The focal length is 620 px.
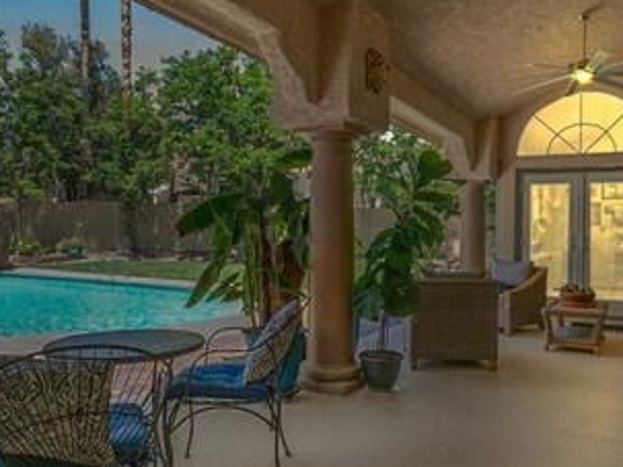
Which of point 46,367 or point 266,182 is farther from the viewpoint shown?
point 266,182

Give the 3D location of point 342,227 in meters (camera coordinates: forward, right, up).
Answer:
(4.90, 0.25, 0.05)

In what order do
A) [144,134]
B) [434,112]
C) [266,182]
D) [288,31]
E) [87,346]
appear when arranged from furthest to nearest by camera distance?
[144,134], [434,112], [266,182], [288,31], [87,346]

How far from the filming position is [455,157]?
9.54m

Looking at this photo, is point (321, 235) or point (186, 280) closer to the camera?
point (321, 235)

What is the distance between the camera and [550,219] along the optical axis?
9.57 meters

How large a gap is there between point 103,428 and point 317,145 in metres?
3.14

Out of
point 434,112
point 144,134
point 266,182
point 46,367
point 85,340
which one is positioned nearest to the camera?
point 46,367

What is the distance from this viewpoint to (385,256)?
5217 mm

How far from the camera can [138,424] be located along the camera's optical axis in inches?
104

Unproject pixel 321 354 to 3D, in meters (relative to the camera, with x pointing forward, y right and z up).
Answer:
(5.00, 0.09, -0.98)

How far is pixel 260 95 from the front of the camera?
14.4m

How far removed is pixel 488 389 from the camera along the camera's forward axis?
16.6 feet

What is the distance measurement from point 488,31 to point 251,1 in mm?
3410

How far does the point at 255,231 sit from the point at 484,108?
17.5 ft

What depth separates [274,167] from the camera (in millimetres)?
5261

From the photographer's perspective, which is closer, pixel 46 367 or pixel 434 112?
pixel 46 367

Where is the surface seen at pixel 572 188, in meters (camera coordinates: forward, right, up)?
(9.34, 4.04, 0.70)

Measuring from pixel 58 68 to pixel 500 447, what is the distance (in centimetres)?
2192

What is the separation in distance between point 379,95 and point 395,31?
1023 millimetres

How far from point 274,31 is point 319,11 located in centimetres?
66

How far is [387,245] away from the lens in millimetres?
5242

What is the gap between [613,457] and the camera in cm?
357
